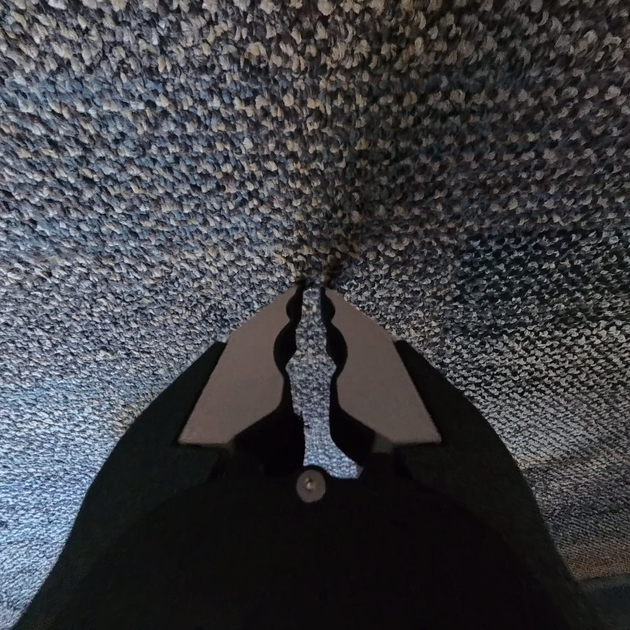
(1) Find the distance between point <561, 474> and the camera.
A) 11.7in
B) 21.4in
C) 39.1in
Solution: A) 11.7in
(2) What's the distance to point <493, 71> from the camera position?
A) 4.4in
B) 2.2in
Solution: A) 4.4in
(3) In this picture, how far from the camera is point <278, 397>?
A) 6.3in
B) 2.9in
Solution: B) 2.9in
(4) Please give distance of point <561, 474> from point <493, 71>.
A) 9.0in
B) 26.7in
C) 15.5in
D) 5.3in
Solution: C) 15.5in
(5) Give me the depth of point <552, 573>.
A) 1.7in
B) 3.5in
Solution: A) 1.7in
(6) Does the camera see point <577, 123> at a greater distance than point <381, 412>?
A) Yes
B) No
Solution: A) Yes
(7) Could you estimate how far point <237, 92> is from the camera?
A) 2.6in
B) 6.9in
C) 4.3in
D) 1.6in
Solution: C) 4.3in
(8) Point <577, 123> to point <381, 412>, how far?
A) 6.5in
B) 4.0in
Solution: A) 6.5in
